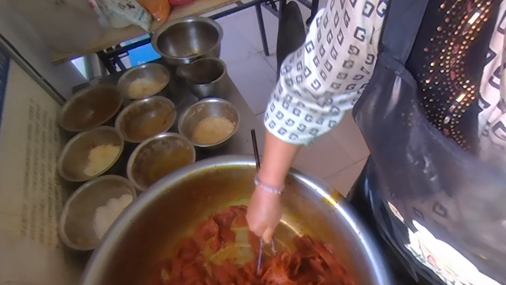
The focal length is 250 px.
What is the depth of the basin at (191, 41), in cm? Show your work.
Edge pixels: (152, 46), (223, 32)
True size ≈ 29.5 cm
Size in the image = √((223 − 152)² + (46 − 32)²) = 72 px
Distance = focal length × true size / size in the image = 250 × 29.5 / 72 = 102.4 cm
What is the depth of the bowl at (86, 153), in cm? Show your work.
Edge pixels: (61, 176), (119, 132)
True size ≈ 22.8 cm
Size in the image = √((119 − 61)² + (176 − 132)²) = 73 px
Distance = focal length × true size / size in the image = 250 × 22.8 / 73 = 78.1 cm
